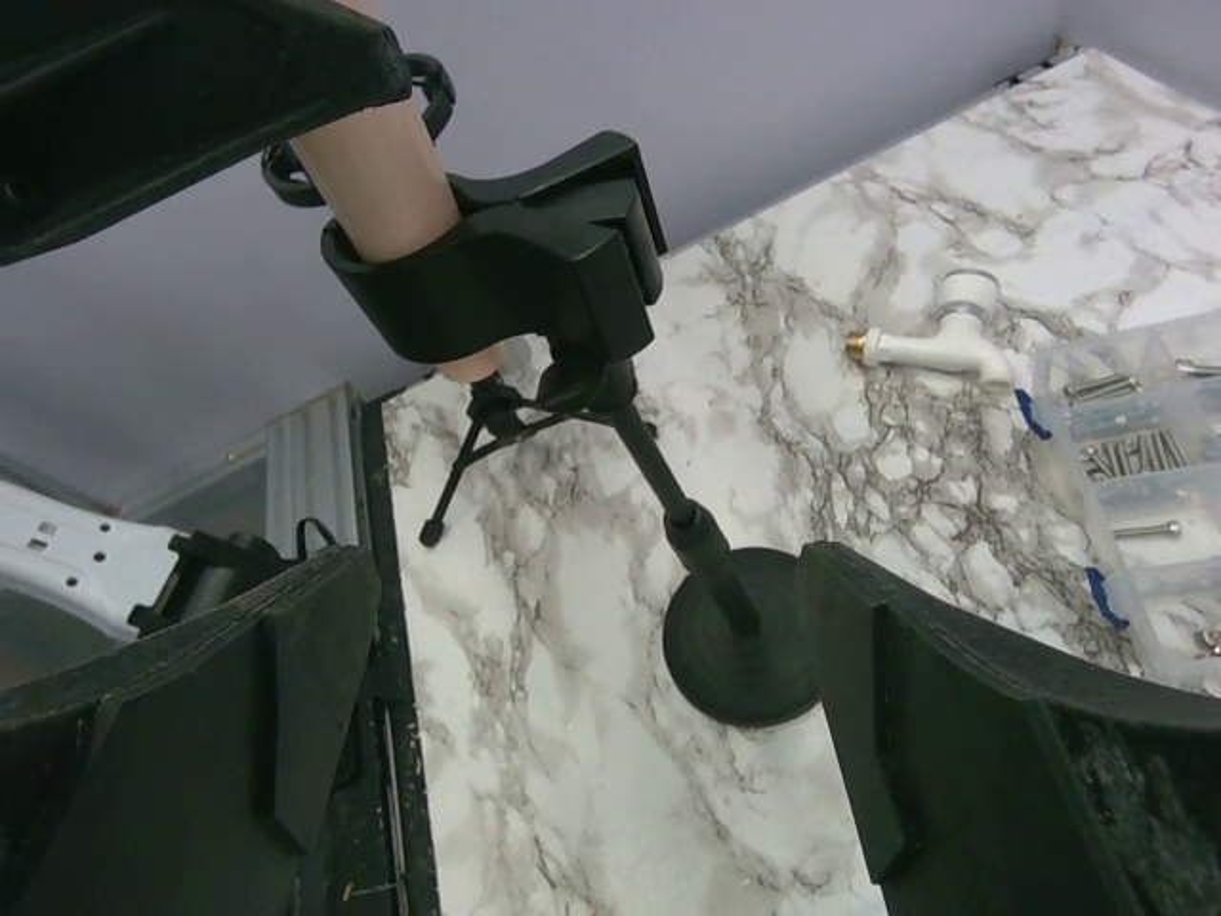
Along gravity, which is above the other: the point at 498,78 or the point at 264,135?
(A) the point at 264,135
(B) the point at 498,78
(A)
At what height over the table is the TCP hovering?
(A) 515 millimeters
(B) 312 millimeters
(B)
